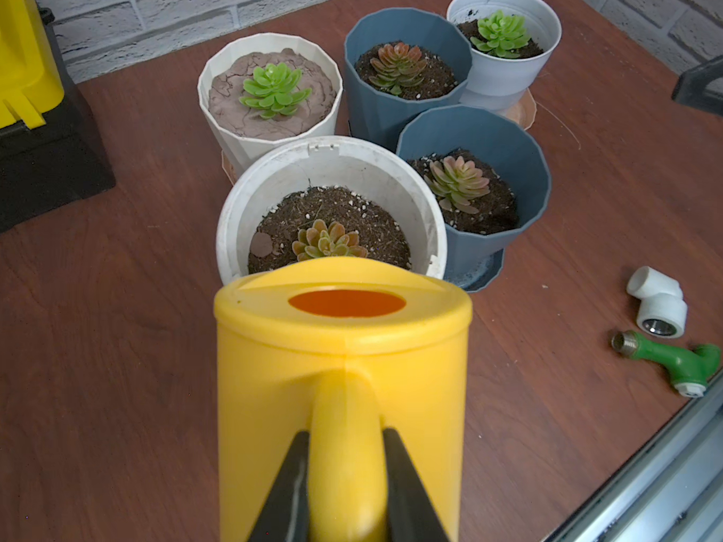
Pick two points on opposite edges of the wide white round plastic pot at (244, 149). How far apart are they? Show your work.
True span: about 13.8 cm
Edges: (207, 120), (336, 64)
Apparent span = sqrt((336 - 207)^2 + (120 - 64)^2) = 141 px
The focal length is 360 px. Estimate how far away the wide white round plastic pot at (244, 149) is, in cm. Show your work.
Distance = focal length * true span / apparent span = 360 * 13.8 / 141 = 35.2 cm
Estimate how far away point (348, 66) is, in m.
0.36
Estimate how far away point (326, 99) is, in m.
0.36
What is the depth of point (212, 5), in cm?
54.9
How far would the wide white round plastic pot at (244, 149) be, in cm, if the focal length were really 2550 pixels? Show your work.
Distance = focal length * true span / apparent span = 2550 * 13.8 / 141 = 249.6 cm
